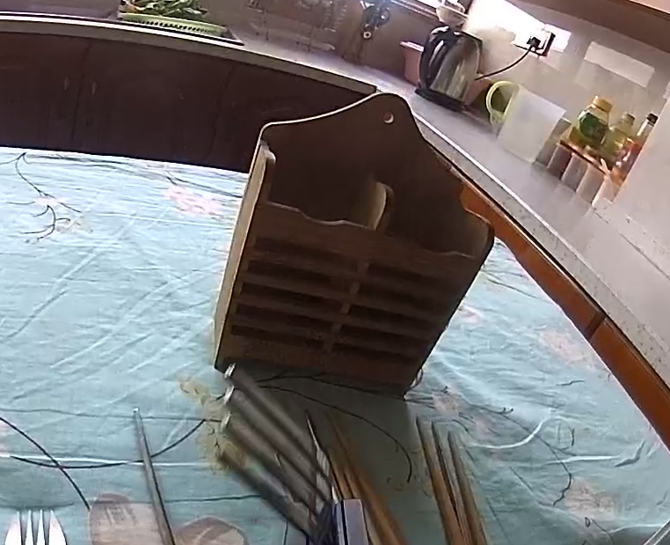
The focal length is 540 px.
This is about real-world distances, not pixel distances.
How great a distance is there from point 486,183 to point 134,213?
0.738 m

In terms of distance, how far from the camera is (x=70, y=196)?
520 millimetres

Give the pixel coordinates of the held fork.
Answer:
[268,449]

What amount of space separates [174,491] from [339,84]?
132.6 cm

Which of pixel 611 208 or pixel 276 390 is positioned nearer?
pixel 276 390

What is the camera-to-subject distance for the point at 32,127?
1.240 metres

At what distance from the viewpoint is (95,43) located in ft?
3.888

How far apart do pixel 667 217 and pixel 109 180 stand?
1000mm

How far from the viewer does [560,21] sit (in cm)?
161.0

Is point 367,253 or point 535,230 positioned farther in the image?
point 535,230

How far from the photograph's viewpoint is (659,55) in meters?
1.218

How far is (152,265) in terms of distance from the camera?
0.462 m

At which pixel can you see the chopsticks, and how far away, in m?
[453,524], 0.305 m

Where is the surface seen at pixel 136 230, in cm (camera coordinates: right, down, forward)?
(-18.8, -4.5, 50.2)

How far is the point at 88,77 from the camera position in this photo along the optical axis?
4.026 feet

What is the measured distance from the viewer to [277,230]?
326mm

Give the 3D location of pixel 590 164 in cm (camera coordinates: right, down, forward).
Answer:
(64.1, -29.8, 127.4)

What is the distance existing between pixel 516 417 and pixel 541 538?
0.137 m

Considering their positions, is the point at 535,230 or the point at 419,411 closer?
the point at 419,411
